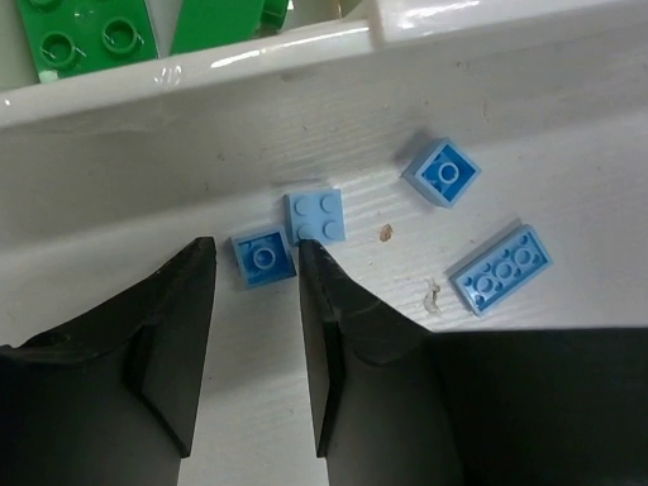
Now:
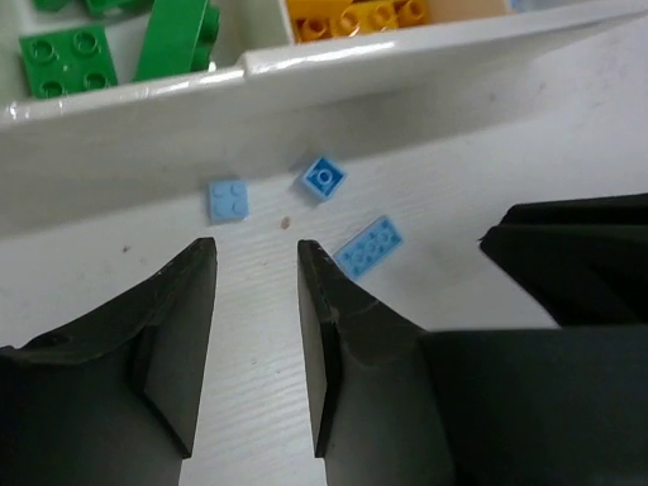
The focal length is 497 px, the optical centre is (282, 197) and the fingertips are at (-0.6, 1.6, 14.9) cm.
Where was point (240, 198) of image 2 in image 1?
[334, 216]
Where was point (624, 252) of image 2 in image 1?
out of view
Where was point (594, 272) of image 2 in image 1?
out of view
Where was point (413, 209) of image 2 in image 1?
[567, 217]
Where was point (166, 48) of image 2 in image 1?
out of view
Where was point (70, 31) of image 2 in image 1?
out of view
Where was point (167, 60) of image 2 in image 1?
[225, 0]
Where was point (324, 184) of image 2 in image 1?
[447, 183]
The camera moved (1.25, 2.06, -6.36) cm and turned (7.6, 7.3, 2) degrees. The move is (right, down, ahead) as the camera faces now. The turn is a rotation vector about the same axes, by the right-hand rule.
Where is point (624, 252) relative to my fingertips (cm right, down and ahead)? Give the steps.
In image 1: out of view, so can't triangulate
Depth ≈ 14.0 cm
Right of the camera ≈ 9.8 cm
Down from the camera ≈ 1.6 cm
From the fingertips = (right, down, depth) − fingertips = (9.8, 1.6, 14.0) − (-0.6, 1.6, 14.9) = (10.4, 0.0, -0.9) cm
Between the fingers? no
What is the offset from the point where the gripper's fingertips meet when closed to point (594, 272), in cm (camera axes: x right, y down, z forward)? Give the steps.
In image 1: out of view, so can't triangulate
Depth ≈ 15.0 cm
Right of the camera = (x − centre x) × depth / focal length = (594 − 282) × 15.0 / 497 = 9.4 cm
Down from the camera = (y − centre y) × depth / focal length = (272 − 197) × 15.0 / 497 = 2.3 cm
From the fingertips = (right, down, depth) − fingertips = (9.4, 2.3, 15.0) − (-0.6, 1.6, 14.9) = (10.0, 0.7, 0.1) cm
Between the fingers? no
